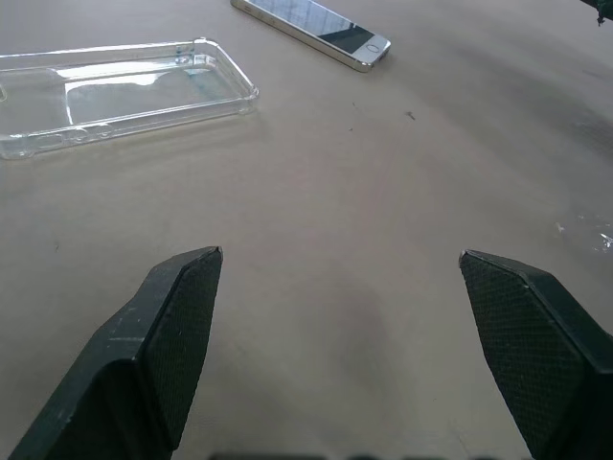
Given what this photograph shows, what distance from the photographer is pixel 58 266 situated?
0.375ft

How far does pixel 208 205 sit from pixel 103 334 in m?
0.086

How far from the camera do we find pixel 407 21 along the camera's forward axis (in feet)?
1.004

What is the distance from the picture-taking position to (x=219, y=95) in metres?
0.185

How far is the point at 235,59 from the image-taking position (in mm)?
213

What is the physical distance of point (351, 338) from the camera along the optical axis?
0.409ft

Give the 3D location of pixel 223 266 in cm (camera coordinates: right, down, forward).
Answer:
(-2.8, 1.2, 12.9)

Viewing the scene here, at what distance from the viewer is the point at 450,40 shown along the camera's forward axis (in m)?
0.304

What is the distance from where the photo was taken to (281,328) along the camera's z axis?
0.395 ft

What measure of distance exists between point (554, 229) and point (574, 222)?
0.018m

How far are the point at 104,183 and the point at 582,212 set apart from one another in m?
0.233

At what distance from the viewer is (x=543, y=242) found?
179 millimetres

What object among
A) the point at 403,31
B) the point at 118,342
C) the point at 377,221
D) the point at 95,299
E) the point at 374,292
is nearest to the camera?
the point at 118,342

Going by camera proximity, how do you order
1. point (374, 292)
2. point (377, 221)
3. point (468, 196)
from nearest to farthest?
point (374, 292)
point (377, 221)
point (468, 196)

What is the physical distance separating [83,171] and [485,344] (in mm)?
142

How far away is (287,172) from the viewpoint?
0.166 m

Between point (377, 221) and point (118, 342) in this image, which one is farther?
point (377, 221)

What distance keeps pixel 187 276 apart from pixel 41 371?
5.4 centimetres

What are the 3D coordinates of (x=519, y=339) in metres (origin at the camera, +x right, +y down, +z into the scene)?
(0.042, 0.022, 0.074)

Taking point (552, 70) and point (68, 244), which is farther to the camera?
point (552, 70)

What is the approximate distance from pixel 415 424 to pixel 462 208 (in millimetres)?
106

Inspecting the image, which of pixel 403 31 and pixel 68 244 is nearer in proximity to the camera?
pixel 68 244

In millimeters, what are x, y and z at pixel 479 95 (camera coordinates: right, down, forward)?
(120, -95, 260)
